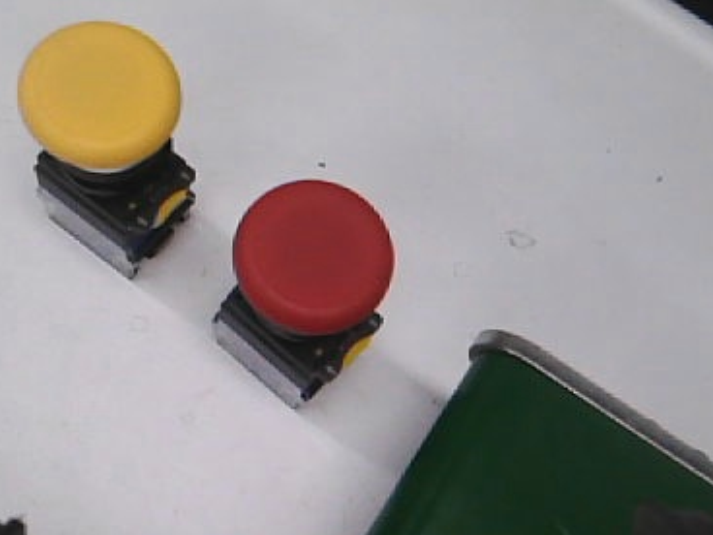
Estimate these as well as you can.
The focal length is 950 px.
1. Suppose the robot is aiming for the red button @ (312, 247) but is positioned above the yellow button @ (97, 86) by mistake. To fix this, should it move right or left?
(A) right
(B) left
(A) right
2. Which way would a fan aimed from the red button @ (312, 247) at the yellow button @ (97, 86) push the air, left or right as seen by the camera?
(A) left
(B) right
(A) left
